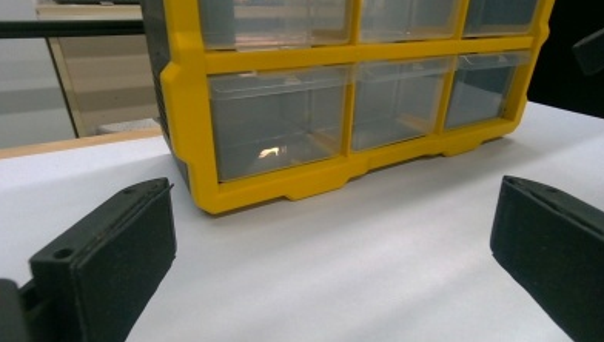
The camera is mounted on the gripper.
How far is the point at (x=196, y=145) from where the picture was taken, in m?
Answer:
0.219
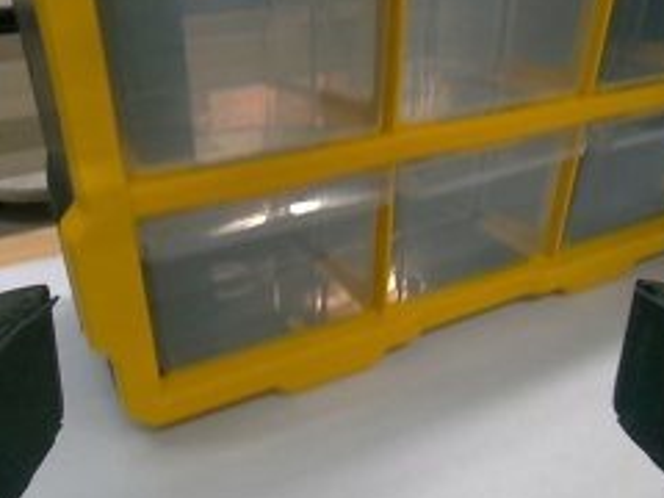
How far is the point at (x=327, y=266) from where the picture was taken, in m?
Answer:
0.291
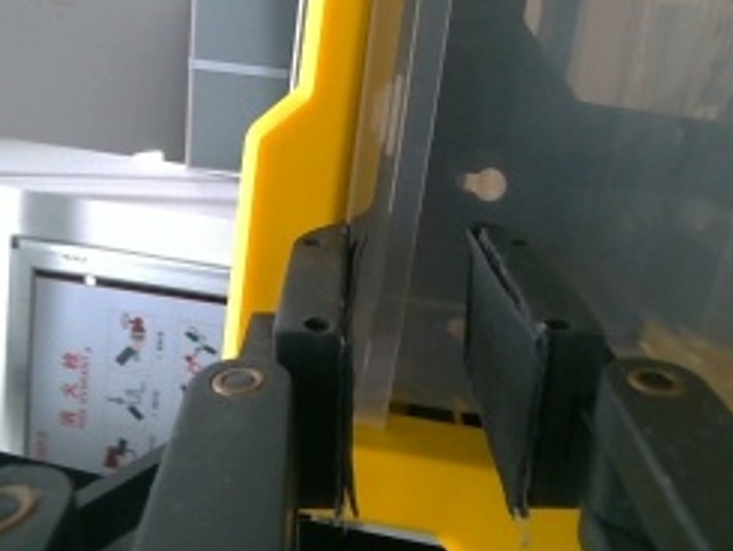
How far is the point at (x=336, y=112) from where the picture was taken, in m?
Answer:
0.104
